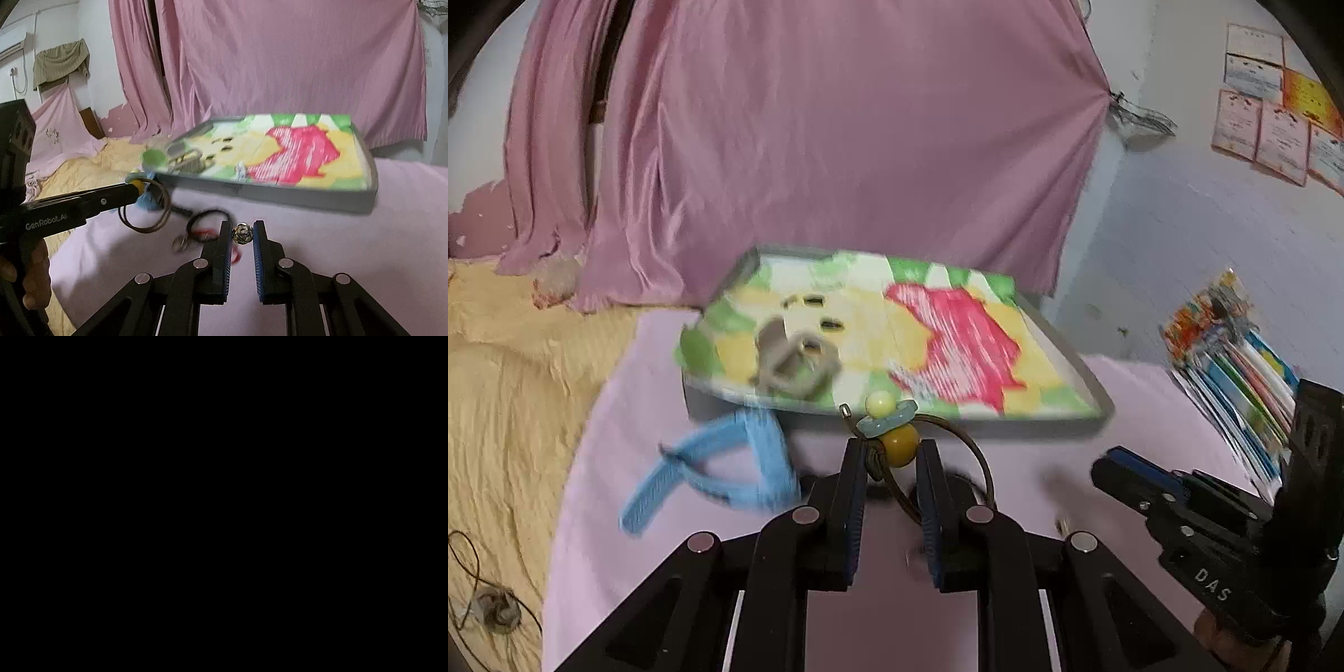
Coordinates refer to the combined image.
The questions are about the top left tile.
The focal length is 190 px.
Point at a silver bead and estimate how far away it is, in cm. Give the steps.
Position in the image: (243, 233)
Opposite edges: (242, 222), (242, 245)
Span in pixels = 245 − 222 = 23 px
True span ≈ 1.5 cm
Distance = focal length × true span ÷ span in pixels = 190 × 1.5 ÷ 23 = 12.4 cm
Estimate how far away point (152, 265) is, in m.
0.170
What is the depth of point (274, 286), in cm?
6.5
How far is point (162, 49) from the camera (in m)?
0.909
